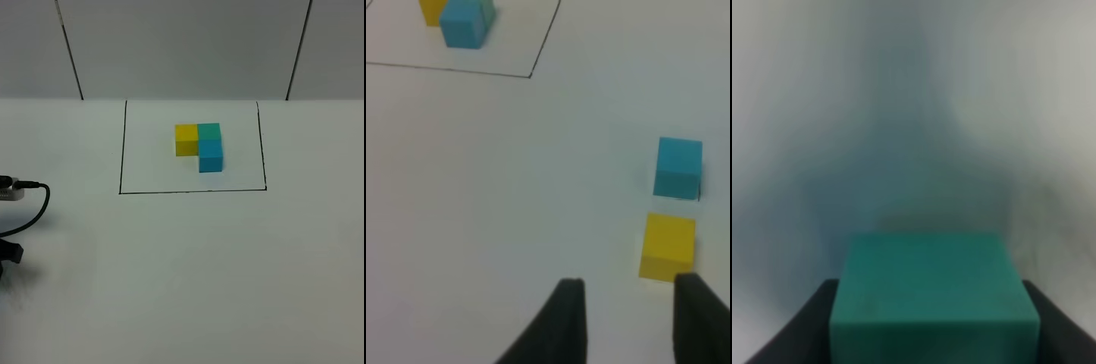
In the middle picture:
Which one is the hand closer to, the yellow cube at (668, 246) or the sky-blue cube at (677, 167)?
(A) the yellow cube (B) the sky-blue cube
A
